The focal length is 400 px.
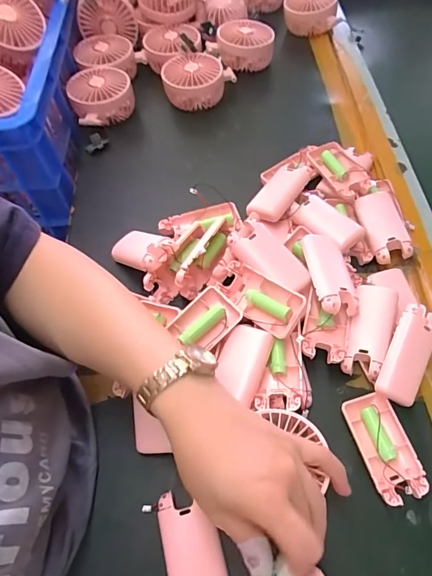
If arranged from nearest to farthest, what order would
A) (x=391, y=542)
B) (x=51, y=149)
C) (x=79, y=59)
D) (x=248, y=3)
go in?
(x=391, y=542), (x=51, y=149), (x=79, y=59), (x=248, y=3)

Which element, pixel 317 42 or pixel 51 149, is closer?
pixel 51 149

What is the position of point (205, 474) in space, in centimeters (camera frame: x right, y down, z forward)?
(-0.5, 11.9, 24.2)

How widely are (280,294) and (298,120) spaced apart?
338 millimetres

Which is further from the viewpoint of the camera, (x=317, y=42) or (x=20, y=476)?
(x=317, y=42)

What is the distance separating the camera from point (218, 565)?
0.294 metres

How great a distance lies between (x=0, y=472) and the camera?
0.254 metres

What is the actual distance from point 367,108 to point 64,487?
0.596 meters

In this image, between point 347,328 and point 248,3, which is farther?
point 248,3

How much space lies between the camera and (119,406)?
38.1 centimetres

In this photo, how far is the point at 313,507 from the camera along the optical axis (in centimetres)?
25.2

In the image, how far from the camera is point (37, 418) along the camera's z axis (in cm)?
29.3

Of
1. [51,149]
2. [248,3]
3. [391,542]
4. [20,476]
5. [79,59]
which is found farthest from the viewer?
[248,3]

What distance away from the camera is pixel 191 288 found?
17.29 inches

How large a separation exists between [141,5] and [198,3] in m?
0.088

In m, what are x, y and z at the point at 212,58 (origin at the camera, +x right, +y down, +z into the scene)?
(0.003, -0.329, 0.634)

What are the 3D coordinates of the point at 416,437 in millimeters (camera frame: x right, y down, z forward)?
(189, 142, 338)

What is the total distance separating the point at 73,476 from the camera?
336 mm

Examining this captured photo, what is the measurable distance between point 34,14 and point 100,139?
0.166m

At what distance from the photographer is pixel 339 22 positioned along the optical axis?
2.240 feet

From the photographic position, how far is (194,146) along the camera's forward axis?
0.614 meters

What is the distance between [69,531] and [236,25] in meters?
0.716

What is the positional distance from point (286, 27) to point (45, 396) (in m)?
0.722
